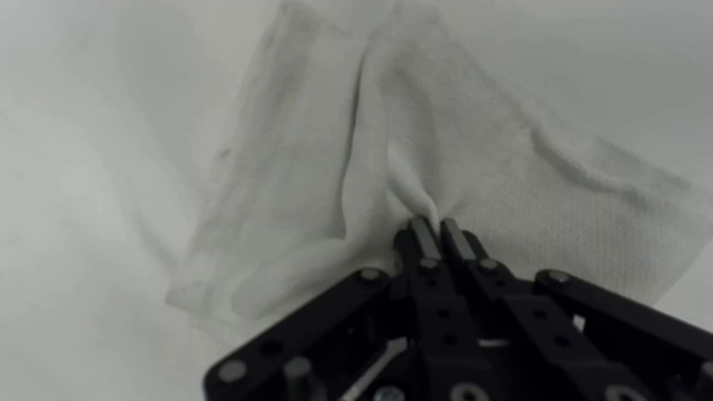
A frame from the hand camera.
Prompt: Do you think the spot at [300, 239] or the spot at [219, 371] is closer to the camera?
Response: The spot at [219, 371], I think.

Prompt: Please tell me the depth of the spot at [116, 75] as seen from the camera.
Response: The spot at [116, 75] sits about 17.2cm away.

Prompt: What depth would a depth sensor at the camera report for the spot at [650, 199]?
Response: That's 16.0cm.

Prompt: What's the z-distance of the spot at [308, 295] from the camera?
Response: The camera is 18.1cm from the spot at [308, 295].

